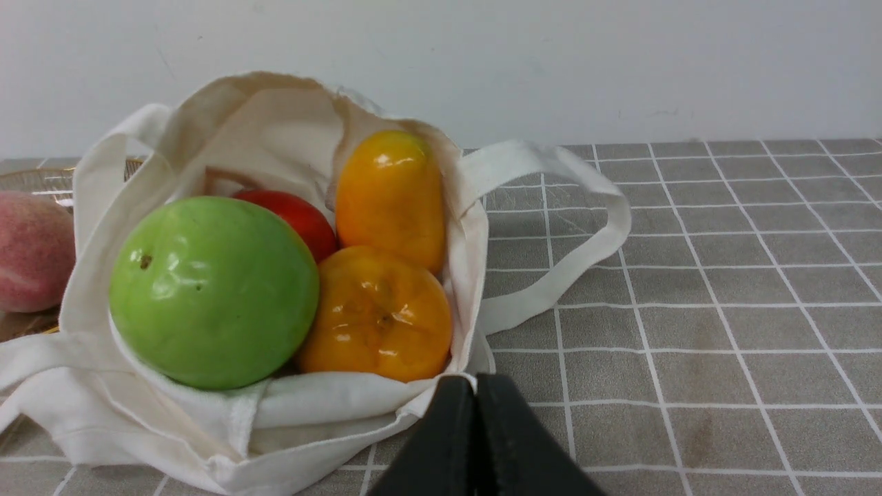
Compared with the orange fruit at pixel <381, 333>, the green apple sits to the left in the photo.
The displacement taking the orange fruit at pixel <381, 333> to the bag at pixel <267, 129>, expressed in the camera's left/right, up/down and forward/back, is 71 millimetres left, 107 millimetres up and 61 millimetres forward.
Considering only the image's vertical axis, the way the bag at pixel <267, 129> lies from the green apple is up.
